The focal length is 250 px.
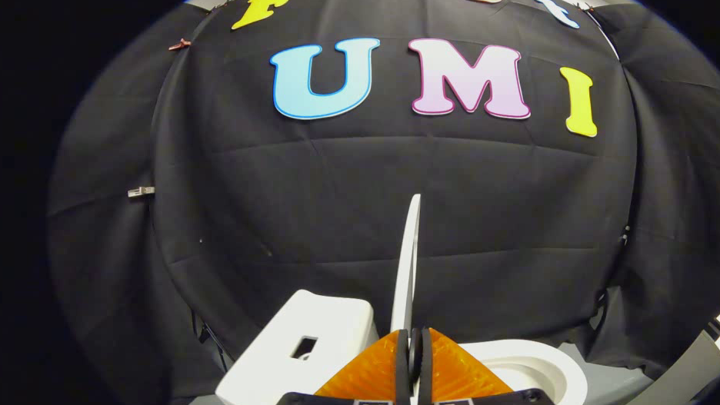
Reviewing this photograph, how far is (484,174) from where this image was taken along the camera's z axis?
26.46 inches

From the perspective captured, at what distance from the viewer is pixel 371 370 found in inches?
3.41

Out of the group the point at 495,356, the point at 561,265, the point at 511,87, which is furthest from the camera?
the point at 561,265

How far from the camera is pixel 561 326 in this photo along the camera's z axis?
2.404 ft

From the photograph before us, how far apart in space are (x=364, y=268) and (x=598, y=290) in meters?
1.067

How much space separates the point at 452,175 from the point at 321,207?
0.393 m

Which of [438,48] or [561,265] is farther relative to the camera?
[561,265]

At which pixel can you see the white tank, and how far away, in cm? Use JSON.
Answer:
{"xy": [301, 354], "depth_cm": 35.5}

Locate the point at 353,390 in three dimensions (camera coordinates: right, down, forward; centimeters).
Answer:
(-0.8, 8.2, 7.2)

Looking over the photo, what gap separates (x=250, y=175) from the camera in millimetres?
730

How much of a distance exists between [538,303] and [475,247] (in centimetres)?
43.4

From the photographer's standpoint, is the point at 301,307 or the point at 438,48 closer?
the point at 301,307

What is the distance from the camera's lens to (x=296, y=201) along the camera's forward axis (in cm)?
73.4

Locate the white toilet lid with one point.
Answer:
(408, 254)

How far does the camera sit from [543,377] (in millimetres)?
340

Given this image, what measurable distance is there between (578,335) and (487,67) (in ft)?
4.842

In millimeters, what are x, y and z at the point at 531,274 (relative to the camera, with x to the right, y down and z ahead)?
(595, 283, 702)

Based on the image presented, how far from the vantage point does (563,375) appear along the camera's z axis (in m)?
0.289

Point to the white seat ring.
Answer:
(543, 370)

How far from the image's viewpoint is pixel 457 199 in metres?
0.693
